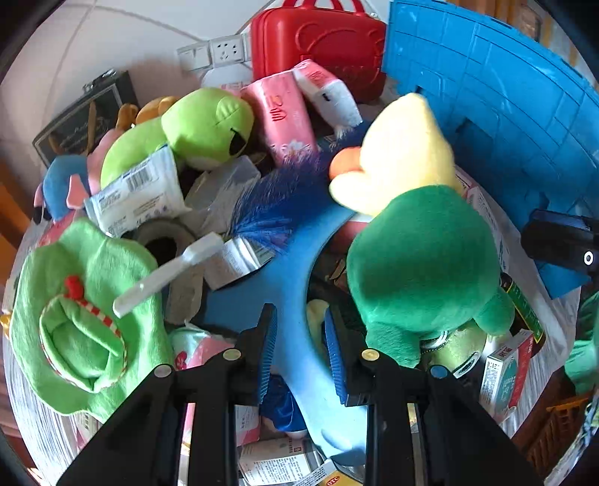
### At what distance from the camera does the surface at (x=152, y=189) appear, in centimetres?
17.2 centimetres

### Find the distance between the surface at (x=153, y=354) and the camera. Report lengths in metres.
0.117 metres

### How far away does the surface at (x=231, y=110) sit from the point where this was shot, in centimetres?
19.0 centimetres

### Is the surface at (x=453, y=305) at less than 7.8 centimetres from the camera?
no

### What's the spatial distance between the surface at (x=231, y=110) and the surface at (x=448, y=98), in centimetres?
31.8 centimetres

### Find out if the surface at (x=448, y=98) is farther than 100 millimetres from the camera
yes

